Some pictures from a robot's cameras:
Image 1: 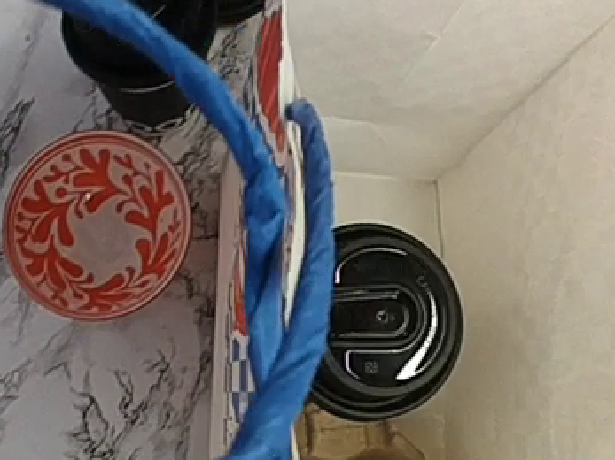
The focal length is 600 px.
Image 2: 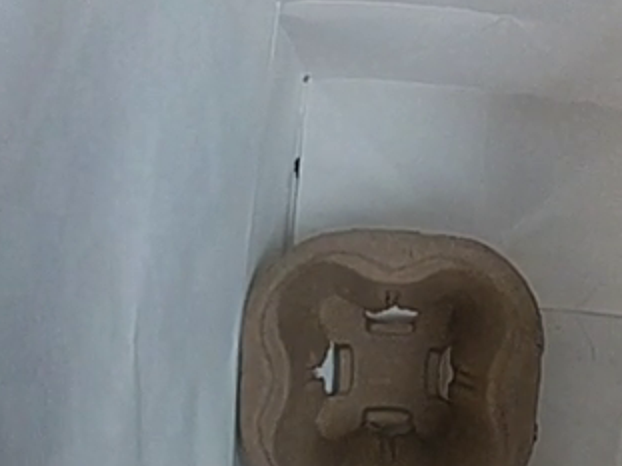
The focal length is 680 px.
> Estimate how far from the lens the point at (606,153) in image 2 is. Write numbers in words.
twenty-seven centimetres
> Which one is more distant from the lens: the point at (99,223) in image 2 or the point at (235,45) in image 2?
the point at (235,45) in image 2
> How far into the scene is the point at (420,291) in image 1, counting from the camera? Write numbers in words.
twenty-six centimetres
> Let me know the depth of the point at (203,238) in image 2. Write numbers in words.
seventeen centimetres
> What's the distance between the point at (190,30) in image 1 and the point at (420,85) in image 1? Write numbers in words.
twelve centimetres
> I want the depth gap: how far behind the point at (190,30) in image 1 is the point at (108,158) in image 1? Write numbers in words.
six centimetres
